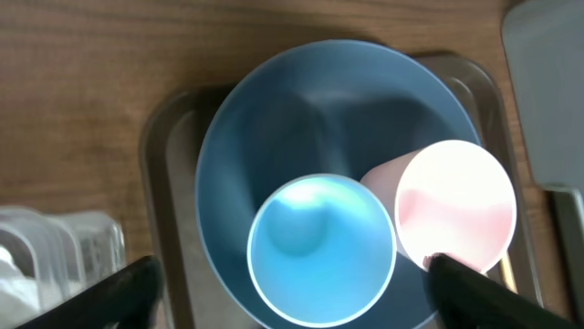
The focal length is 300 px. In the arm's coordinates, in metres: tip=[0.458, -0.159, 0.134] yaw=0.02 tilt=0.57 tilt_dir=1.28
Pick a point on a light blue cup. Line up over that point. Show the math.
Light blue cup: pixel (321, 241)
Going straight down, the gripper lands at: (259, 225)
Offset right in the image ≈ 0.048 m
Offset up in the image ≈ -0.013 m
Image right, in the arm's axes = (cos(yaw), sin(yaw)) = (cos(0.02), sin(0.02)) = (1.000, 0.020)
Image up, in the arm's axes = (-sin(yaw), cos(yaw)) = (-0.020, 1.000)
Move = offset right × image right + offset up × image up = 0.048 × (1.000, 0.020) + (-0.013) × (-0.020, 1.000) = (0.048, -0.012) m
Target = tip + move = (0.458, -0.159) + (0.048, -0.012) = (0.506, -0.171) m
Distance to move = √(0.048² + (-0.012)²) = 0.049 m
Lined up before the move (within 0.02 m)? 0.049 ≥ 0.02, so no
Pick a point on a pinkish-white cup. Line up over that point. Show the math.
Pinkish-white cup: pixel (451, 229)
Going straight down, the gripper lands at: (259, 225)
Offset right in the image ≈ 0.119 m
Offset up in the image ≈ 0.002 m
Image right, in the arm's axes = (cos(yaw), sin(yaw)) = (cos(0.02), sin(0.02)) = (1.000, 0.020)
Image up, in the arm's axes = (-sin(yaw), cos(yaw)) = (-0.020, 1.000)
Move = offset right × image right + offset up × image up = 0.119 × (1.000, 0.020) + 0.002 × (-0.020, 1.000) = (0.119, 0.004) m
Target = tip + move = (0.458, -0.159) + (0.119, 0.004) = (0.577, -0.155) m
Distance to move = √(0.119² + 0.004²) = 0.119 m
Lined up before the move (within 0.02 m)? 0.119 ≥ 0.02, so no
